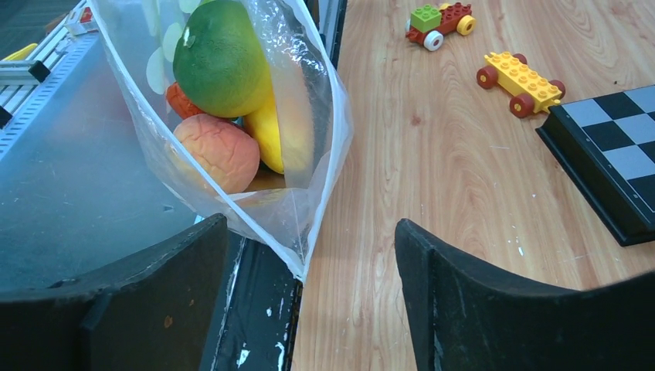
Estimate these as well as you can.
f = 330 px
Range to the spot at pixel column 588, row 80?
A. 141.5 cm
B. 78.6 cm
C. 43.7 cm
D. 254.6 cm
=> C.
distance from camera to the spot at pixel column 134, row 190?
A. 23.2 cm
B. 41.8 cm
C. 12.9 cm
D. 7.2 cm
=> B.
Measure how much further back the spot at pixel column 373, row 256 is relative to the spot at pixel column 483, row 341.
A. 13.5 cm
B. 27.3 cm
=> B.
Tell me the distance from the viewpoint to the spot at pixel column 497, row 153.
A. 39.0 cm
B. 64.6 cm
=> A.
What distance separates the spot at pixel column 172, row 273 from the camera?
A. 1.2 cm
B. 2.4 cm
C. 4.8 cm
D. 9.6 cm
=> D.
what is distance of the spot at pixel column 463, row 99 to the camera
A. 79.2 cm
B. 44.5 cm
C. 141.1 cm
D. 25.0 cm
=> B.
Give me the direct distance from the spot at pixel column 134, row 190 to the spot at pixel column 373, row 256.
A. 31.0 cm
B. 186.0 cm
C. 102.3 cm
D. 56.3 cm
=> A.
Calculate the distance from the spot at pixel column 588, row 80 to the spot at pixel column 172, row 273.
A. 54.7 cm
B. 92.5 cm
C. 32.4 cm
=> A.
